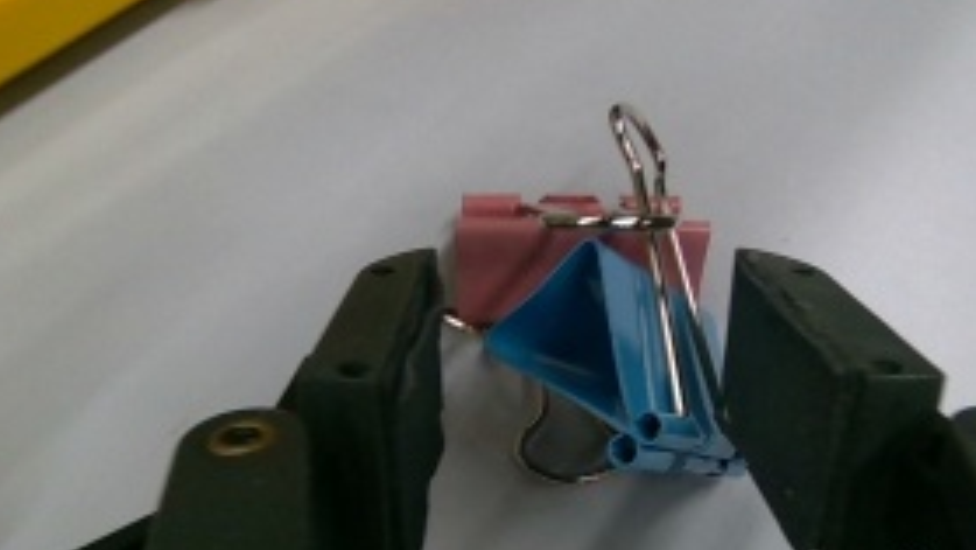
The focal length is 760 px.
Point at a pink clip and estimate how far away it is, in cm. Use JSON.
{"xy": [512, 250], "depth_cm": 11.8}
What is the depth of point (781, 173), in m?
0.158
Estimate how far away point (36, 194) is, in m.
0.150
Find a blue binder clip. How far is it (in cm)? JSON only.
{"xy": [610, 331], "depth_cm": 9.0}
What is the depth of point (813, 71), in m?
0.173
